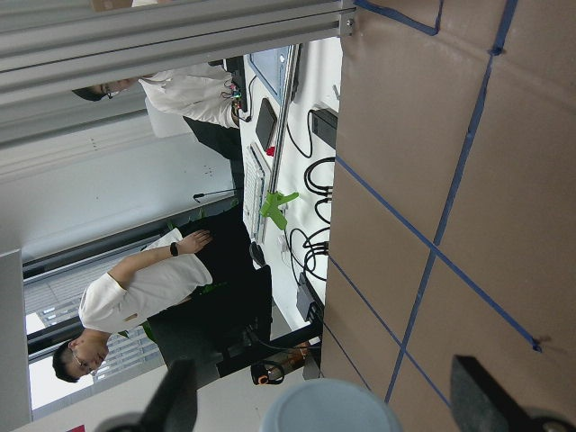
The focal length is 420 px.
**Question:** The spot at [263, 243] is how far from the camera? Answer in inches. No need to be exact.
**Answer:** ~60 in

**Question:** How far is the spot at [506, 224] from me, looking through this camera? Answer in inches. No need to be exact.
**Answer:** ~16 in

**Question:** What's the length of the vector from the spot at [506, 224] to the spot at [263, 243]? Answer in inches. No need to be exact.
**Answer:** ~46 in

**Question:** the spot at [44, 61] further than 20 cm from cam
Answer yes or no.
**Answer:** yes

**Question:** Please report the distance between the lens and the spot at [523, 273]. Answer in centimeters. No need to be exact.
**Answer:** ~42 cm

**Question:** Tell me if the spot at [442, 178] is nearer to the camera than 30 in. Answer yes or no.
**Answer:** yes

